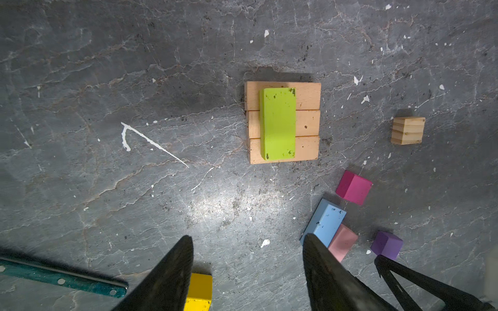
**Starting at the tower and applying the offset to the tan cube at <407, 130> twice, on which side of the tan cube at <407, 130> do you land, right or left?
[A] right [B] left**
[A] right

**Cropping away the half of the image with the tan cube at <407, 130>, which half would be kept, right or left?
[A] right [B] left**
[B] left

